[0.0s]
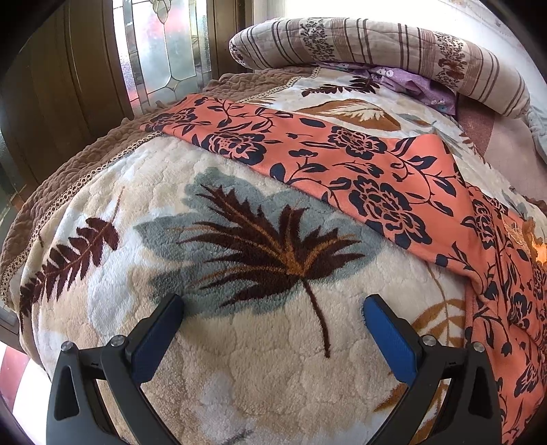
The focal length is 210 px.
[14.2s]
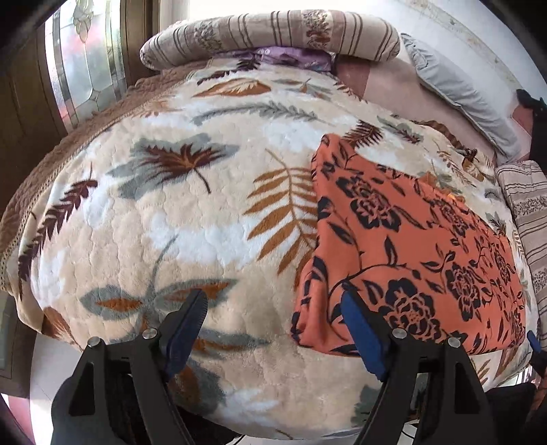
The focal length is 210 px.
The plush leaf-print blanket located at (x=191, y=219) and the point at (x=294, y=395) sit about 17.1 centimetres from each other.
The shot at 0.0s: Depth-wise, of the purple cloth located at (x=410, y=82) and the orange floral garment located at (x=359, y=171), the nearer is the orange floral garment.
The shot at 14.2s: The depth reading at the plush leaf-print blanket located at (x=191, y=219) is 18.0 centimetres.
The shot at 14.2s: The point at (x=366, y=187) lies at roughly 21.5 centimetres from the camera.
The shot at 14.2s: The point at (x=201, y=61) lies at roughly 44.2 centimetres from the camera.
